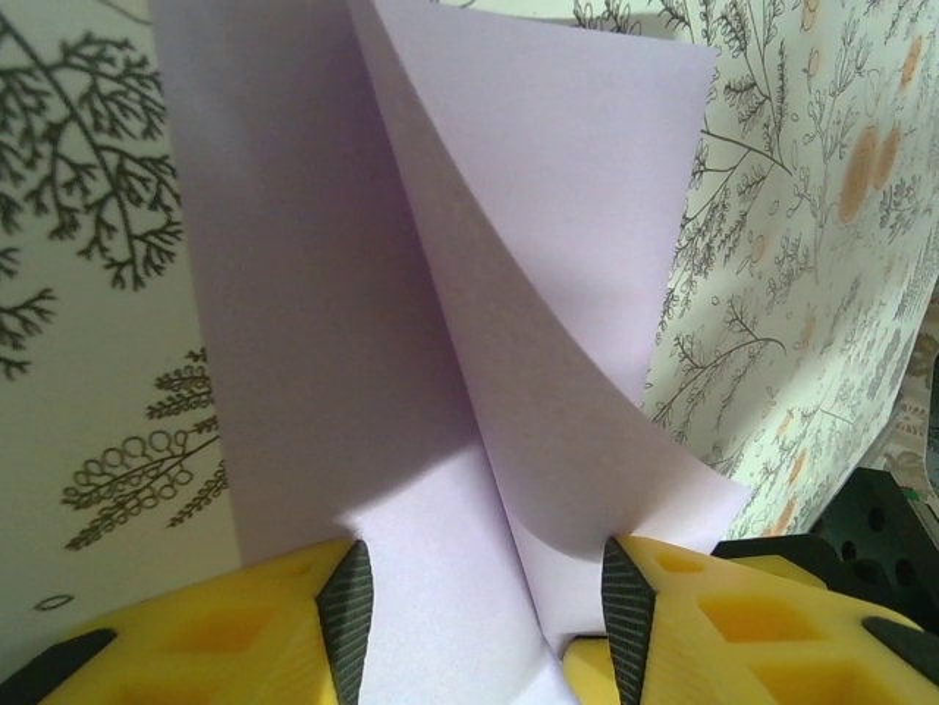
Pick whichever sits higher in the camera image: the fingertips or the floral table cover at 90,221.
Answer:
the floral table cover at 90,221
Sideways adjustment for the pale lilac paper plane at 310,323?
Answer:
left by 2.3 cm
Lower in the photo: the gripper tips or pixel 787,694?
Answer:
pixel 787,694
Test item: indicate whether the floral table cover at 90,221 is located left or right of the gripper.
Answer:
left
